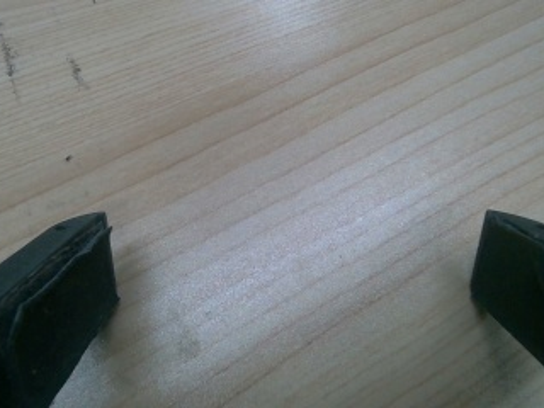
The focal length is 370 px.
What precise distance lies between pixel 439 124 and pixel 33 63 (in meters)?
0.144

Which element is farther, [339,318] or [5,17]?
[5,17]

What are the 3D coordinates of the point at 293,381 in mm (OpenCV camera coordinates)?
(5, 43, 90)

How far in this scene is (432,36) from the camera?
5.55 inches

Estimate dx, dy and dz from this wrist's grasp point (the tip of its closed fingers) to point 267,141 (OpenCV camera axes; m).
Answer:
(-0.005, -0.027, 0.004)

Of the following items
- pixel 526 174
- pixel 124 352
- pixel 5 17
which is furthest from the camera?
pixel 5 17

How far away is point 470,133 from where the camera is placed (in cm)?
12.3

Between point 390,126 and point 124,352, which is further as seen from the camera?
point 390,126

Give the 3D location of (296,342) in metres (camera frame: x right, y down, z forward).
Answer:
(0.006, 0.035, 0.094)

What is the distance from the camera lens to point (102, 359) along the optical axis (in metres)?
0.090

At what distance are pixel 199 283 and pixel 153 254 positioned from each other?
0.051 ft

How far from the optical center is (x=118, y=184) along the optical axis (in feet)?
0.361

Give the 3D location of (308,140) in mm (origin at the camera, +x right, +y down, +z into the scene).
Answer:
(12, -20, 119)

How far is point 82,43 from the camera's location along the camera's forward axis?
0.438ft

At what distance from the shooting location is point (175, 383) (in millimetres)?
89

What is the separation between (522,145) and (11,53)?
0.181m

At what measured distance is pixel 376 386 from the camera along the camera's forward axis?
0.091m

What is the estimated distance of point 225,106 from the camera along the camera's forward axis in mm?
123

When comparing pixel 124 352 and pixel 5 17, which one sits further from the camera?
pixel 5 17

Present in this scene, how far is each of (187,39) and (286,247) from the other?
87 millimetres

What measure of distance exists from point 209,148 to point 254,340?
59 mm

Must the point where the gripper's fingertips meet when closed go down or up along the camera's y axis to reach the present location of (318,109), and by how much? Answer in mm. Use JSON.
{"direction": "up", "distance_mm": 39}

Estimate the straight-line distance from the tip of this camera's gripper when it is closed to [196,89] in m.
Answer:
0.057

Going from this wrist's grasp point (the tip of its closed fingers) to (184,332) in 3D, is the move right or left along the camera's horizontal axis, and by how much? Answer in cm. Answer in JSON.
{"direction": "left", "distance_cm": 2.6}

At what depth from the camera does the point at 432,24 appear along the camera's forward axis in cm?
14.4

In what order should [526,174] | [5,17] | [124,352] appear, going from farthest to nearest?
[5,17] → [526,174] → [124,352]

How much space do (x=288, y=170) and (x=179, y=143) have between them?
0.036 m
